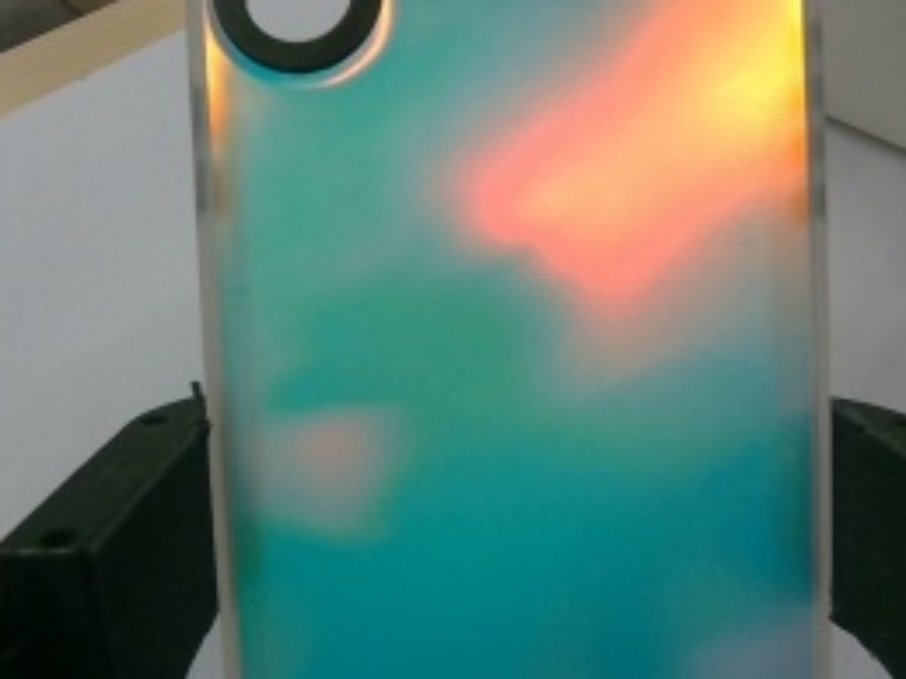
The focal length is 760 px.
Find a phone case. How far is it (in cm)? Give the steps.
Position in the image: (508, 197)
Endpoints: (211, 385), (820, 385)
Size in pixels = 820 - 211 = 609 px
True size ≈ 6.3 cm
Distance from the camera = focal length * true size / size in pixels = 760 * 6.3 / 609 = 7.9 cm
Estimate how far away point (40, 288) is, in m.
0.269
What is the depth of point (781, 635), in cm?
8.1
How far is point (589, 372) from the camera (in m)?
0.076
